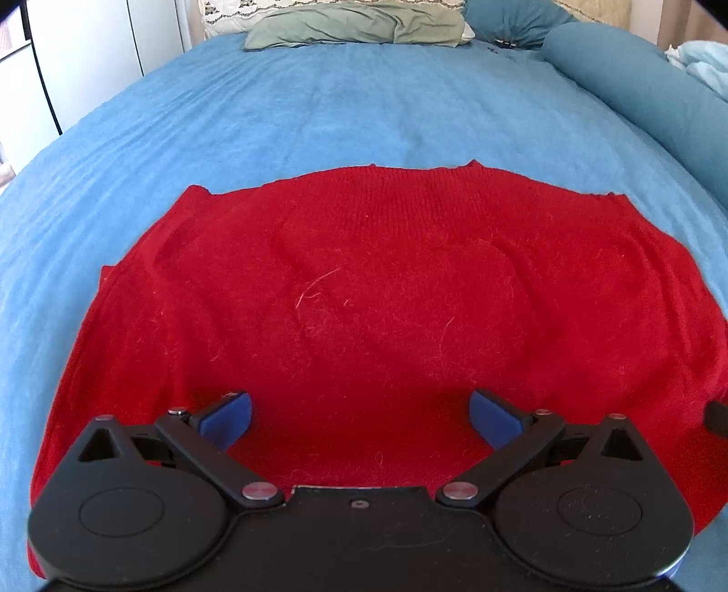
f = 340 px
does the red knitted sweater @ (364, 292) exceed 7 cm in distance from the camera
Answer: Yes.
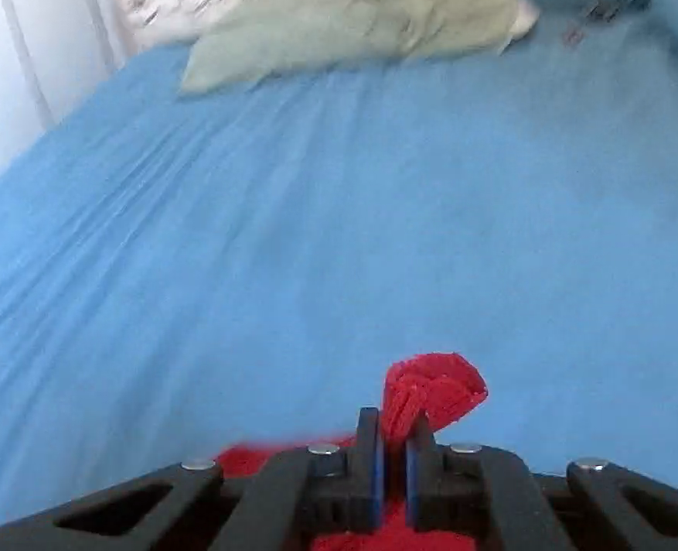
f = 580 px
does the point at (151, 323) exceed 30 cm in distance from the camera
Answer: Yes.
